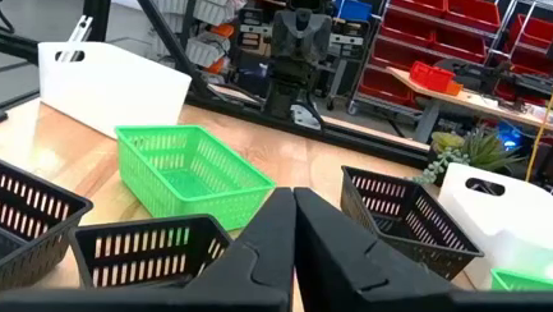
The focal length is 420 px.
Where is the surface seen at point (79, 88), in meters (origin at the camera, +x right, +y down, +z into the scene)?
(-0.254, -0.086, 0.516)

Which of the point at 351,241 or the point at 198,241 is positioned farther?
the point at 198,241

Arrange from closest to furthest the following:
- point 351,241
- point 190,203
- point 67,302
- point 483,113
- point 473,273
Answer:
point 67,302
point 351,241
point 190,203
point 473,273
point 483,113

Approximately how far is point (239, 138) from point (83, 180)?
0.27 m

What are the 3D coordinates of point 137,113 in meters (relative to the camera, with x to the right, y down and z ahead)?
(-0.172, -0.053, 0.502)

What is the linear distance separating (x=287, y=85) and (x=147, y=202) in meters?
0.40

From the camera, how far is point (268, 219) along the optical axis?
0.279ft

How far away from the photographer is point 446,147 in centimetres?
68.2

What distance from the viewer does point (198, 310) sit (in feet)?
0.12

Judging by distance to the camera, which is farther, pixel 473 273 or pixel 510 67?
pixel 510 67

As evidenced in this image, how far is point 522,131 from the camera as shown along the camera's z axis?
344.1 cm

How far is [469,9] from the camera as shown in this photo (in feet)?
12.27

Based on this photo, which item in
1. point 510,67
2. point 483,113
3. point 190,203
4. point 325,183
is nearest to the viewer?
point 190,203

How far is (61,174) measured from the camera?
410mm

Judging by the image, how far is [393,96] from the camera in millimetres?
3767

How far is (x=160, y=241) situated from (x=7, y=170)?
0.13 metres

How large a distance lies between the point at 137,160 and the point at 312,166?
29.9cm

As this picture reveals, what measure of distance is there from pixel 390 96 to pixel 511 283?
3547 mm

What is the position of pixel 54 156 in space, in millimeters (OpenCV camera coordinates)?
(-241, 1, 436)

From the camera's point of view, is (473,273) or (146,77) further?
(146,77)

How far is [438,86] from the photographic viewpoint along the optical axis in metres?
2.45

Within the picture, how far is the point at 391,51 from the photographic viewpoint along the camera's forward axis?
394.7cm

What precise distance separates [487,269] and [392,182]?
0.14 m
